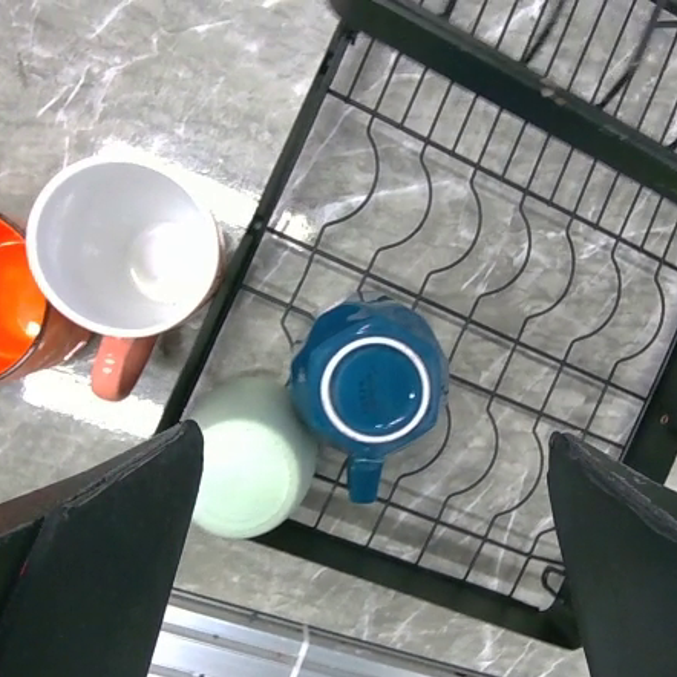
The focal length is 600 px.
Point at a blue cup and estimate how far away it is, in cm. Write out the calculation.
Position in the image: (371, 363)
Edge pixels: (328, 312), (409, 444)
Apparent span = √((409 - 328)² + (444 - 312)²) = 155 px
True span ≈ 7.3 cm
Depth = focal length · true span / apparent span = 600 · 7.3 / 155 = 28.3 cm
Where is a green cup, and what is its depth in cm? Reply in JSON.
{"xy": [262, 452], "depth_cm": 25.7}
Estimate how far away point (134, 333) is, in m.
0.27
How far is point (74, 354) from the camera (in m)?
0.36
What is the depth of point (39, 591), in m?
0.08
